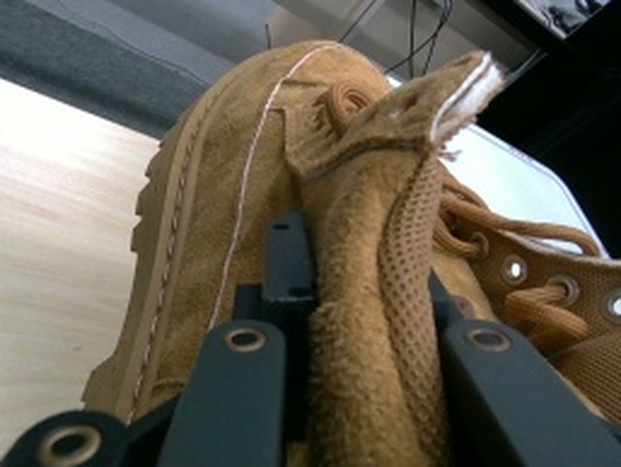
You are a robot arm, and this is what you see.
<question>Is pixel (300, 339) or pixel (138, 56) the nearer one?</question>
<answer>Pixel (300, 339)</answer>
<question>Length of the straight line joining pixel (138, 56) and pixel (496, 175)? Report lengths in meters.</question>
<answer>Roughly 1.443m</answer>
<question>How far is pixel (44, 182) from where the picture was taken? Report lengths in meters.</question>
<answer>Roughly 0.363m</answer>
